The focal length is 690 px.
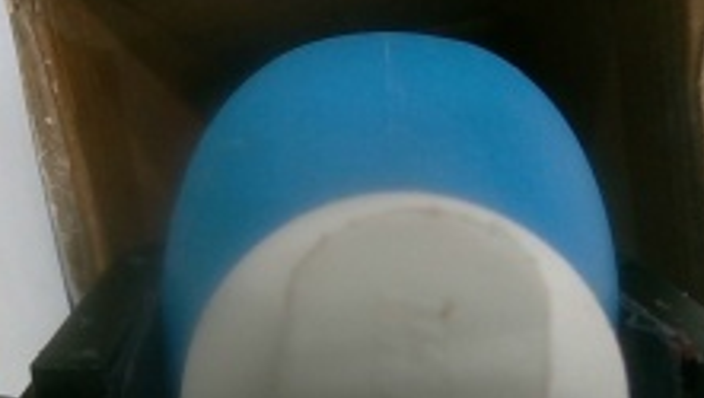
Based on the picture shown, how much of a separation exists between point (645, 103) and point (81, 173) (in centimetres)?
9.2

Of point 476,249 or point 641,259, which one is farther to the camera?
point 641,259

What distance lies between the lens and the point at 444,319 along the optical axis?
2.43 inches

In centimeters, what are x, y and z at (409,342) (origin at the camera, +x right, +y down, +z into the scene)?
(0.5, 1.3, 6.1)

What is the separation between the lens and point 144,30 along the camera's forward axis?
0.150 metres

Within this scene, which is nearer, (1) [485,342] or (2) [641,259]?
(1) [485,342]

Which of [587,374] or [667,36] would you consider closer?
[587,374]

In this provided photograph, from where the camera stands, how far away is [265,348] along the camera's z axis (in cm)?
6.2

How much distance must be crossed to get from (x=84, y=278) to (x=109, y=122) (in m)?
0.044

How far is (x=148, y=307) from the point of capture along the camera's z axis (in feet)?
0.264

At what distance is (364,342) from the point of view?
6.1 cm

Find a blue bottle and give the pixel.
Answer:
(387, 167)

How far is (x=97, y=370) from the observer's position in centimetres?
6.5

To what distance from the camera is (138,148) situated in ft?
0.404

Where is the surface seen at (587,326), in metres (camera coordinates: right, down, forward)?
(0.021, 0.012, 0.064)

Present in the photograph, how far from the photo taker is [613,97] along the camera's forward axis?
13.2 centimetres

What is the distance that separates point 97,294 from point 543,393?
5.1 cm

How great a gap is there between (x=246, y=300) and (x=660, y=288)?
0.053 m
